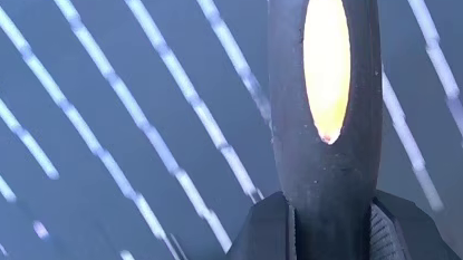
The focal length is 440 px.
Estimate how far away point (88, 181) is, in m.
0.17
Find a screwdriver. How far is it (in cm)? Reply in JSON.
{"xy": [325, 116], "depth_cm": 7.9}
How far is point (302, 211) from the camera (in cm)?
8.2
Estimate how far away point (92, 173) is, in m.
0.16
